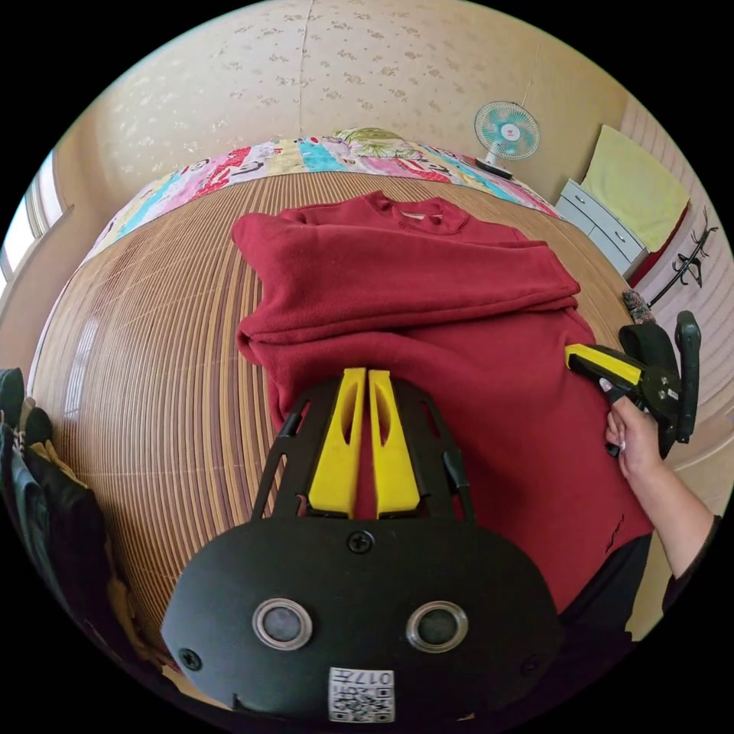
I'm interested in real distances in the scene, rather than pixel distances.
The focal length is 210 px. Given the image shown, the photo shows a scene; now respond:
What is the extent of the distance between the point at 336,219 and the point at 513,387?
36.0 centimetres

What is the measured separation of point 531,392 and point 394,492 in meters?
0.224

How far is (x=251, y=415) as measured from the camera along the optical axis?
17.4cm

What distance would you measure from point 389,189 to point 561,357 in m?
0.555

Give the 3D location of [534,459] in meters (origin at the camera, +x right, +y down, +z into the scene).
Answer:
(0.171, 0.088, 0.176)

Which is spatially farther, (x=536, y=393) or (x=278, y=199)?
(x=278, y=199)

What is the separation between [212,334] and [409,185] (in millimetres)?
653

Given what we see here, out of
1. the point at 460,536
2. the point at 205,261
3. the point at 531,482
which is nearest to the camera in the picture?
the point at 460,536

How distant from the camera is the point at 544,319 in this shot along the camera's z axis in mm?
267

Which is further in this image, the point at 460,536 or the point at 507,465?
the point at 507,465

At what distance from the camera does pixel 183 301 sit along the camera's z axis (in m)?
0.218

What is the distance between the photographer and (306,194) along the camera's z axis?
0.378 m

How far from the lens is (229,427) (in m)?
0.167

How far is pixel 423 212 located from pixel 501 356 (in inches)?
13.83

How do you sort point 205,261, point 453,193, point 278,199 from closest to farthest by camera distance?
point 205,261 → point 278,199 → point 453,193

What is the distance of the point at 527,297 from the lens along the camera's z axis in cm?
25.0

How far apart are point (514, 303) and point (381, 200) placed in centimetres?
31.7

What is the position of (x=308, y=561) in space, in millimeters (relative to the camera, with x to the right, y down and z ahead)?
(-16, 47, 41)

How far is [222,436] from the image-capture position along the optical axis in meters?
0.161

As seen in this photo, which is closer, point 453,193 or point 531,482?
point 531,482

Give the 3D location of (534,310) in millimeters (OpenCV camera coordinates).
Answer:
(255, -100, 269)

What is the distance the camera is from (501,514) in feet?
0.496

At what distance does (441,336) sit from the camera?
0.222m
